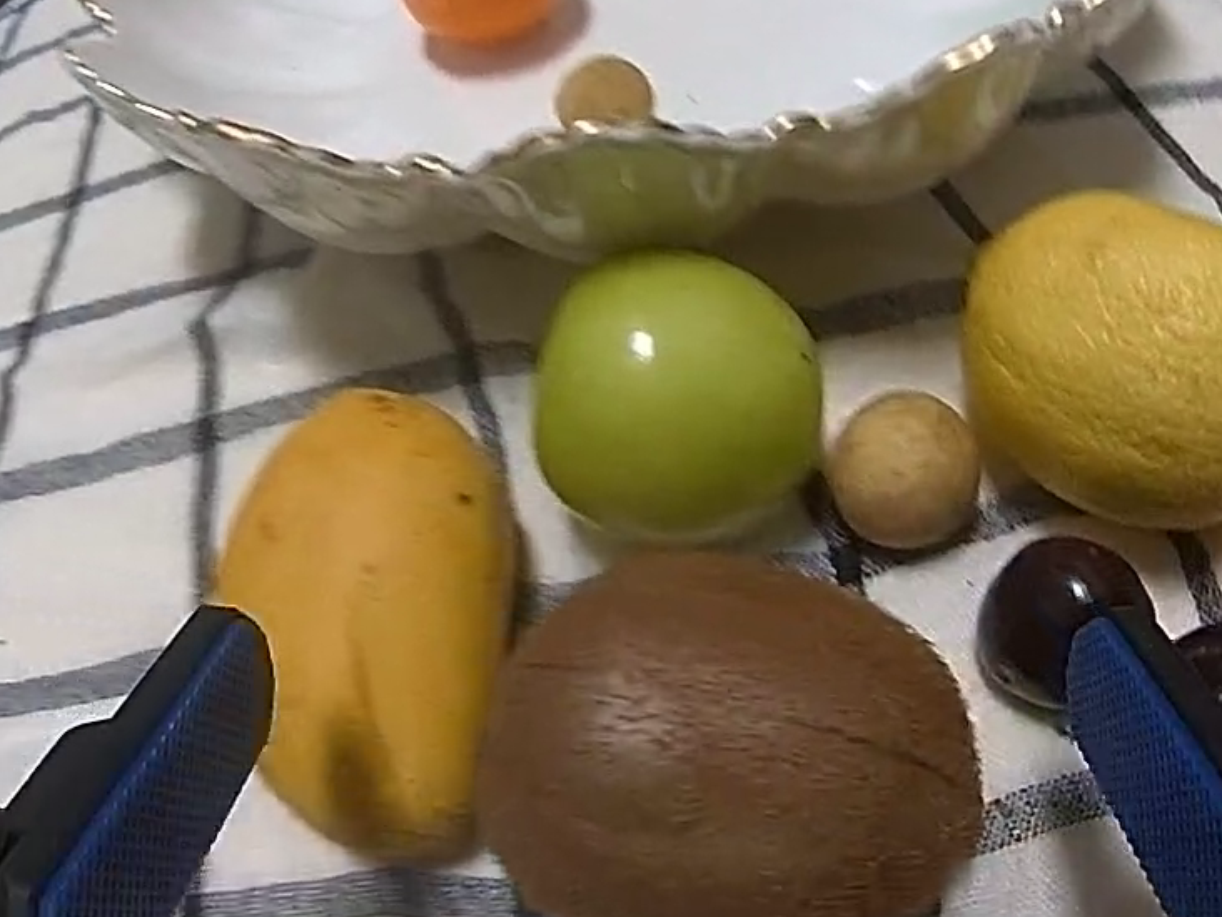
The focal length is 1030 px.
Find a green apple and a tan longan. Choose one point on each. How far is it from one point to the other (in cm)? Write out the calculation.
Green apple: pixel (678, 395), depth ≈ 15.2 cm
Tan longan: pixel (903, 470), depth ≈ 16.0 cm
Gap across the image ≈ 3.8 cm
Depth gap = 16.0 - 15.2 = 0.8 cm
Total distance = √(gap across the image² + depth gap²) = √(3.8² + 0.8²) = 3.9 cm
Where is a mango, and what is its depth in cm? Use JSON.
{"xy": [374, 617], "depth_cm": 14.0}
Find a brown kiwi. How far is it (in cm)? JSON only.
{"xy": [733, 767], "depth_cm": 10.6}
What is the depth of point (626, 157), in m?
0.148
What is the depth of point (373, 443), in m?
0.158
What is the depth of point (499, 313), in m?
0.213
